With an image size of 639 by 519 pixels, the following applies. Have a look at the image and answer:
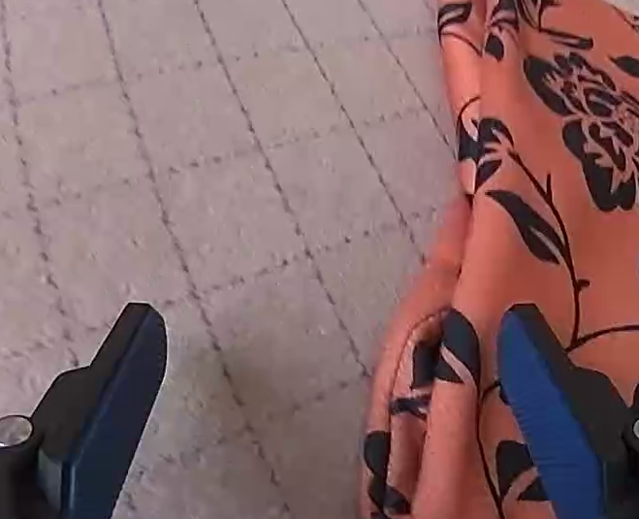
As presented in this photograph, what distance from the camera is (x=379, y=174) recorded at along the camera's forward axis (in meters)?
0.20

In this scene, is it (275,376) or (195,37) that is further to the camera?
(195,37)

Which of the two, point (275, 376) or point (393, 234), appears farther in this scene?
point (393, 234)

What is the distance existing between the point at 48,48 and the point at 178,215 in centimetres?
8.1

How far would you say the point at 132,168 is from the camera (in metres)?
0.18

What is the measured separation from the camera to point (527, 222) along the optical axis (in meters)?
0.17

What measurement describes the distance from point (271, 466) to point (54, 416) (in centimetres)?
7.5

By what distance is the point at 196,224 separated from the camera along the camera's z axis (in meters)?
0.18

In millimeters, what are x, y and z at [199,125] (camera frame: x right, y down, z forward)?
(-40, -43, 192)

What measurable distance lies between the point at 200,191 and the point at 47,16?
0.10 m

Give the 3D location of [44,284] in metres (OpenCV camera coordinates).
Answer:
(-0.076, 0.009, 0.154)

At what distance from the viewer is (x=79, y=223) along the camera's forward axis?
16.5 cm

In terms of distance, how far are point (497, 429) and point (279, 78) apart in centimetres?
14.1

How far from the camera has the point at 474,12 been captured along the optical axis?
23.1 cm

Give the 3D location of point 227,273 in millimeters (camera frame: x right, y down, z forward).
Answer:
(-26, 4, 171)

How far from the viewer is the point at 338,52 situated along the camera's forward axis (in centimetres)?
22.3

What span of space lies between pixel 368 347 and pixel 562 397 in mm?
85

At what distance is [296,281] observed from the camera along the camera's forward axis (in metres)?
0.18

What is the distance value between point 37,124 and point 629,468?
183 millimetres

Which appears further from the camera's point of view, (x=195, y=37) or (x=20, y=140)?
(x=195, y=37)

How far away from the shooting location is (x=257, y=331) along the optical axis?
6.45 inches
